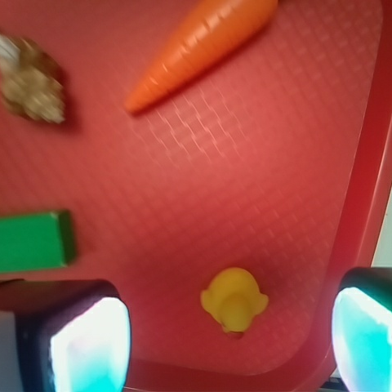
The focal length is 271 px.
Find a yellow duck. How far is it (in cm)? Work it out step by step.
Pixel: (234, 300)
Opposite edges: (215, 319), (255, 278)
Apparent size = √((255 − 215)² + (319 − 278)²) = 57 px
Physical size ≈ 3.1 cm
Depth = focal length × physical size ÷ apparent size = 271 × 3.1 ÷ 57 = 14.7 cm
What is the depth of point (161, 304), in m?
0.157
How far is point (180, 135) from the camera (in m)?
0.147
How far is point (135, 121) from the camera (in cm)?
14.4
